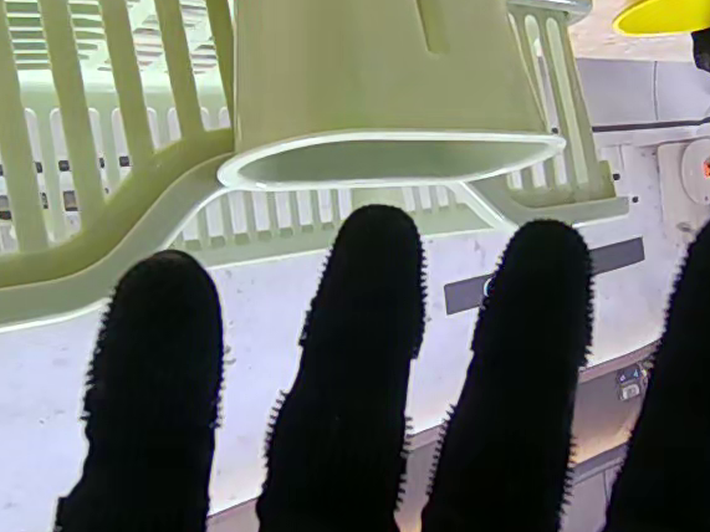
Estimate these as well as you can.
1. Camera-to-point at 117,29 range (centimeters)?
Around 26.8 cm.
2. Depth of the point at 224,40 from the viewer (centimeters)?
Around 28.5 cm.
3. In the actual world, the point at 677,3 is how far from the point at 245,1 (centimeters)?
Around 40.9 cm.
